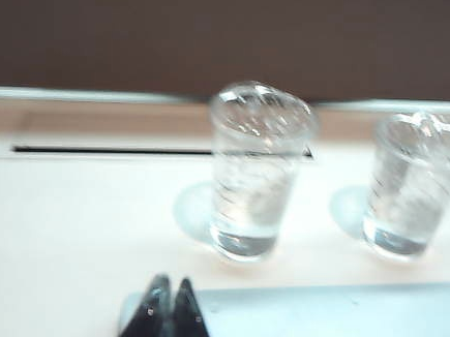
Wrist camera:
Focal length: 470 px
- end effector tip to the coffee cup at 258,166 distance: 12 inches
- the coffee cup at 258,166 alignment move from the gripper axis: 2 inches right; 6 inches down
